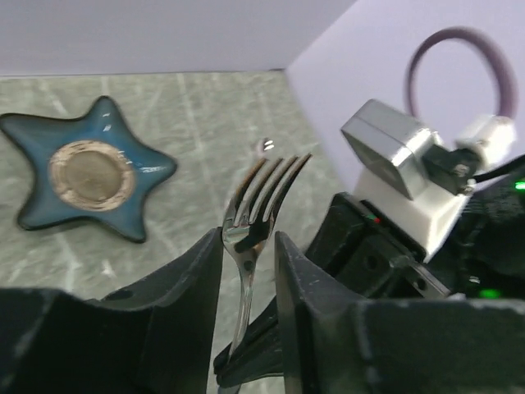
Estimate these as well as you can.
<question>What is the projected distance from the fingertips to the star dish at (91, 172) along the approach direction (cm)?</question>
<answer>approx. 22.2cm</answer>
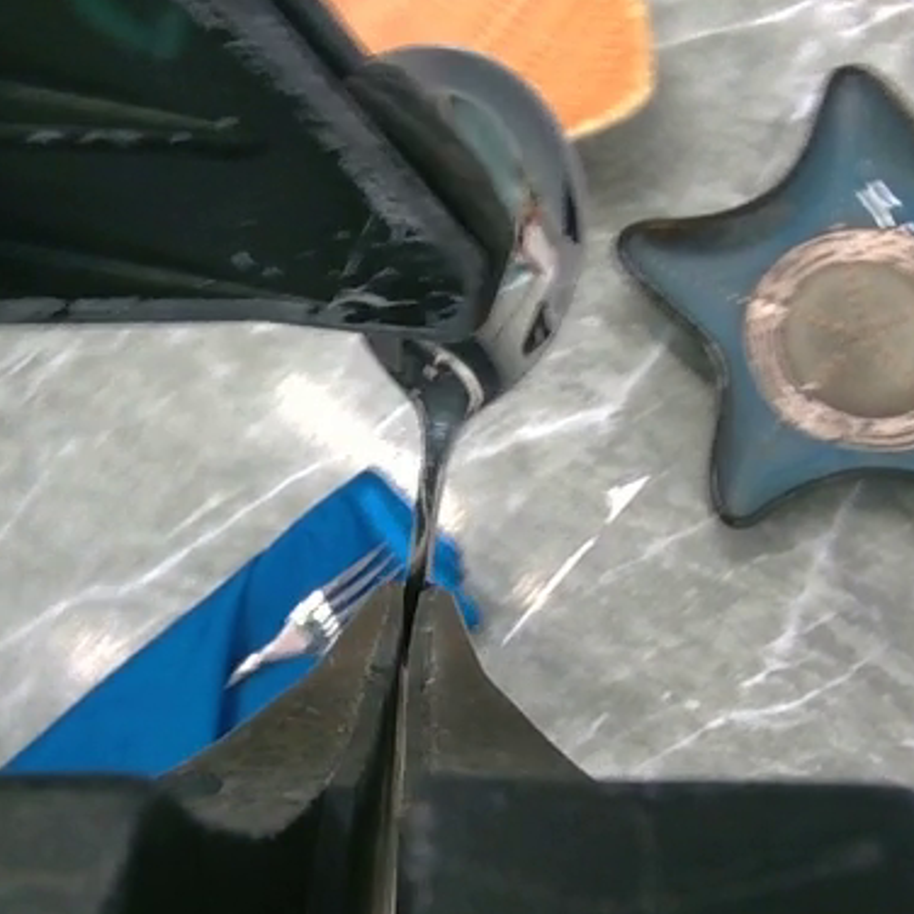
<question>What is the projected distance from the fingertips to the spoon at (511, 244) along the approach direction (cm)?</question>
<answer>approx. 2.5cm</answer>
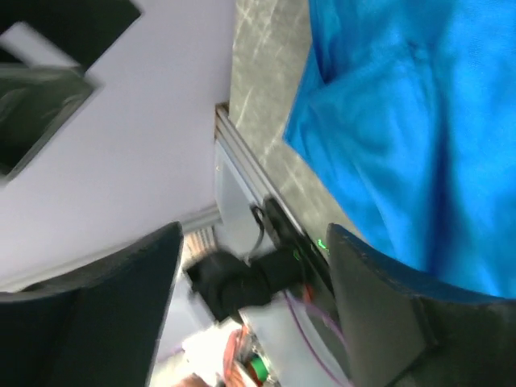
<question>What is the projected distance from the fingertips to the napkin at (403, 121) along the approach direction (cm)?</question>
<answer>approx. 10.3cm</answer>
